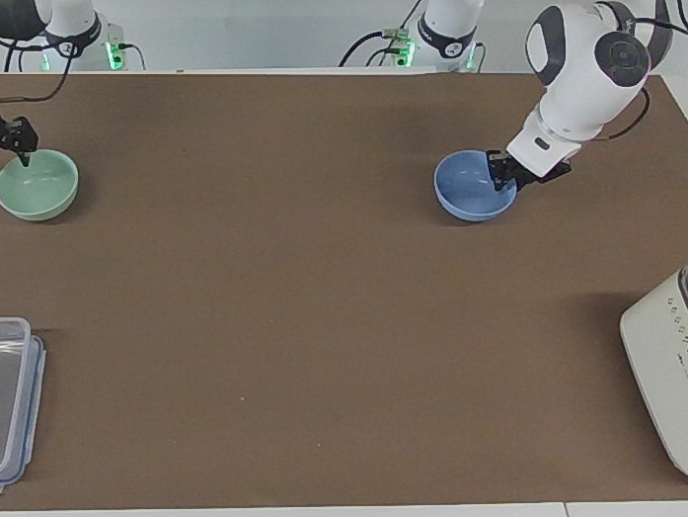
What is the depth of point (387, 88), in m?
1.236
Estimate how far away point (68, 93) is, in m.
1.211
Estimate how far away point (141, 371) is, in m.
0.886
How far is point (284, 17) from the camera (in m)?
1.923
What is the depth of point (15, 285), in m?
0.964
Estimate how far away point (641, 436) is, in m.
0.846
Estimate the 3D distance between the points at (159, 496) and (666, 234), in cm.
92.9
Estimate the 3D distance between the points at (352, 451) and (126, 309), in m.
0.392
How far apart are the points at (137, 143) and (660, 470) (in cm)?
95.8
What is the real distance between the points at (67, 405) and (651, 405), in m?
0.819
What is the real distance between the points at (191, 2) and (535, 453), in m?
1.497
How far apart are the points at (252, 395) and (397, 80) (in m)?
0.706
